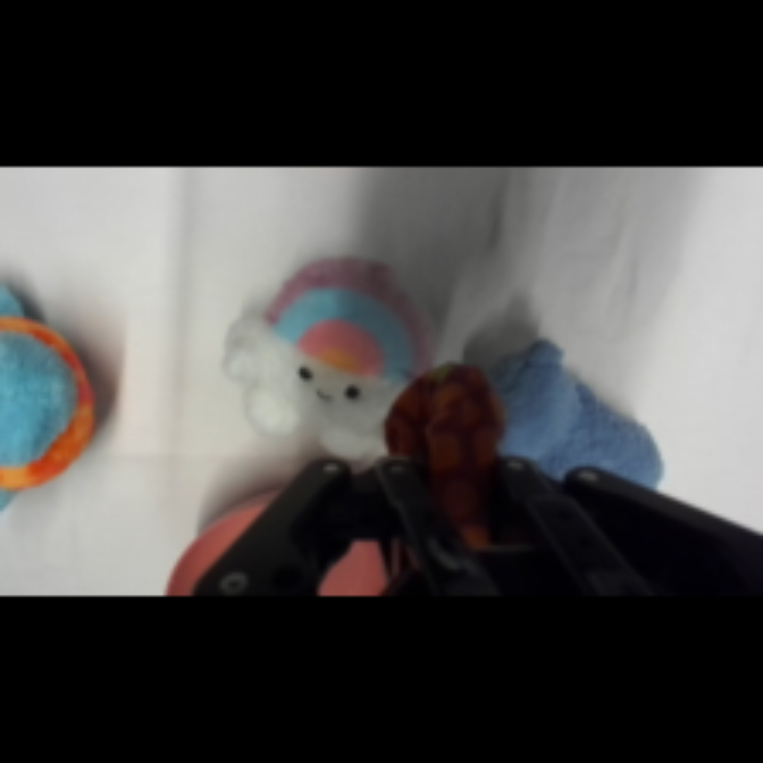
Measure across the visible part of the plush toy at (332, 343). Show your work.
Real size ≈ 12.2 cm
Edge pixels: (284, 434), (376, 263)
Apparent size = √((376 − 284)² + (434 − 263)²) = 194 px
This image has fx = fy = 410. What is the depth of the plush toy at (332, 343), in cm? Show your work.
Depth = focal length × real size / apparent size = 410 × 12.2 / 194 = 25.8 cm
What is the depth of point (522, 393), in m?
0.241
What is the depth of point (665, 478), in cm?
33.0
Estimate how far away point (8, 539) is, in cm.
33.0
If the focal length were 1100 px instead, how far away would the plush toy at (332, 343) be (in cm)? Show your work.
Depth = focal length × real size / apparent size = 1100 × 12.2 / 194 = 69.2 cm
